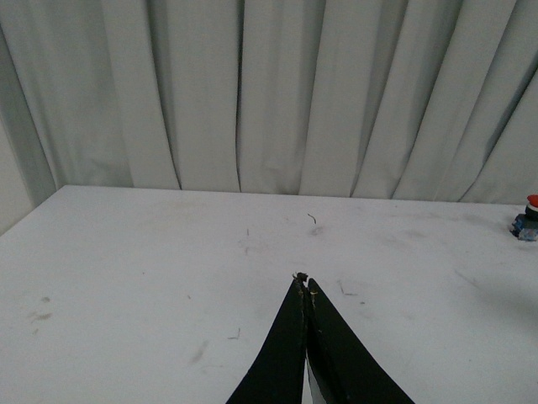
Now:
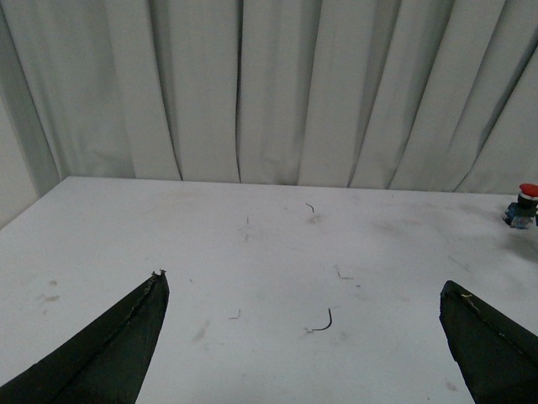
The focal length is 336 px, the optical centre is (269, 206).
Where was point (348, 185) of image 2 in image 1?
[351, 195]
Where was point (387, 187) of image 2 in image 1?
[391, 197]
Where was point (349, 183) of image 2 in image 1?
[351, 193]
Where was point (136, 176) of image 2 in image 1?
[134, 185]
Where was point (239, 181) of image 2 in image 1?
[240, 190]
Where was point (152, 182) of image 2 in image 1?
[150, 191]
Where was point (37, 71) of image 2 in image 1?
[32, 79]
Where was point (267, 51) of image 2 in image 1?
[268, 59]
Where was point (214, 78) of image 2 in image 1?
[214, 86]
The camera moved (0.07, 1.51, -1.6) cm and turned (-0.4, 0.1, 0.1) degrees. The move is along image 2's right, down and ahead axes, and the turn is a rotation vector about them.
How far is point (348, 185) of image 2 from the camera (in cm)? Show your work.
Match in image 1: (351, 195)
Lens distortion: small
With the camera's turn undone = (351, 195) rotated by (0.4, -0.1, -0.1) degrees = (350, 193)
Parallax in y = 193 − 185 = 8 px, too small to triangulate
Depth by eye ≈ 70.4 cm
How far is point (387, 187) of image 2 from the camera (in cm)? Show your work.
Match in image 1: (391, 197)
Lens distortion: small
With the camera's turn undone = (391, 197) rotated by (0.4, -0.1, -0.1) degrees = (390, 194)
Parallax in y = 194 − 187 = 7 px, too small to triangulate
Depth by eye ≈ 70.5 cm
